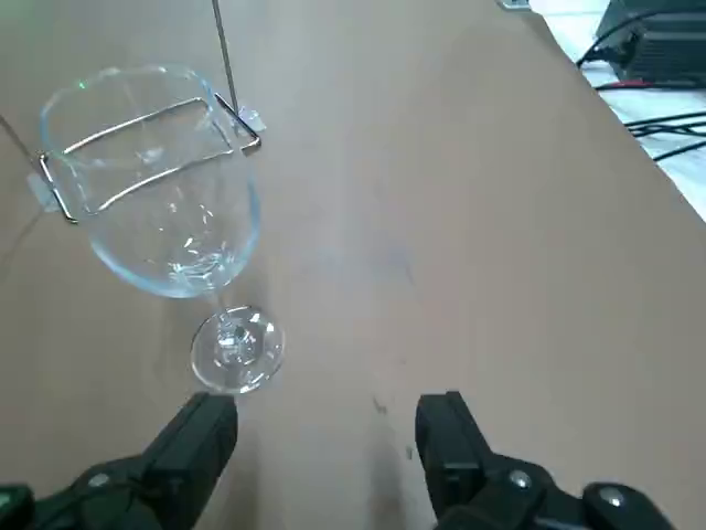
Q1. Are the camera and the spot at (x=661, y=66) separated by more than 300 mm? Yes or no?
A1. Yes.

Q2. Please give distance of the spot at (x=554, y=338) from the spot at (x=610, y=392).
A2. Roughly 52 mm.

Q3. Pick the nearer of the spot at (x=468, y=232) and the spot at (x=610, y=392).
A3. The spot at (x=610, y=392).

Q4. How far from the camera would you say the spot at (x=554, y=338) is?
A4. Roughly 326 mm.

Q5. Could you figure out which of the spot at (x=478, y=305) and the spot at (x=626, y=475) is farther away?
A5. The spot at (x=478, y=305).

